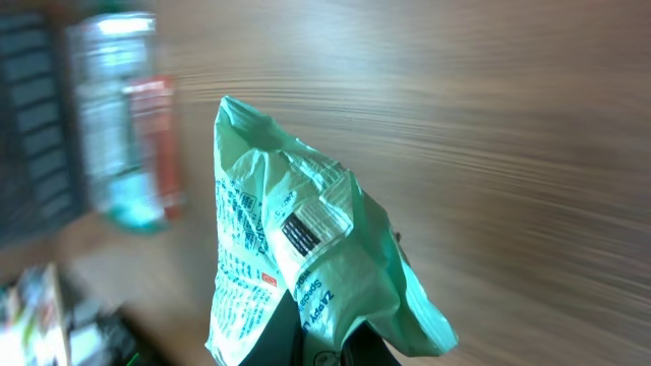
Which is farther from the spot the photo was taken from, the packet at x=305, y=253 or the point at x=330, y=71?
the point at x=330, y=71
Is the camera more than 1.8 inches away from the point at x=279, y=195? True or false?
true
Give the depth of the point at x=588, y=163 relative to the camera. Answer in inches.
~5.2 inches
